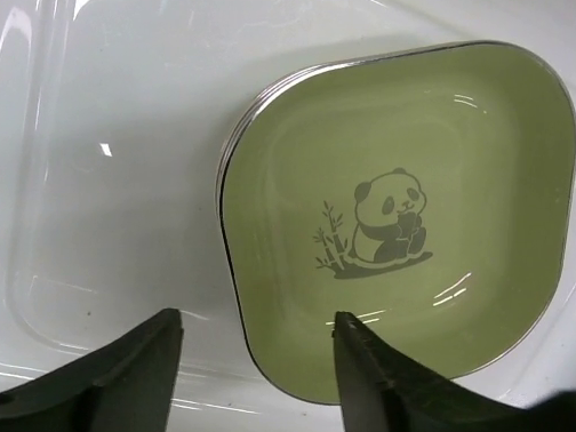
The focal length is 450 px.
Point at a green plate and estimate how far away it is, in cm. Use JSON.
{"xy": [396, 192], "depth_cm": 21.0}
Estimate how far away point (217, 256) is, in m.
0.219
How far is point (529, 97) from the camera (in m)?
0.172
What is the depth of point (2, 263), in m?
0.201
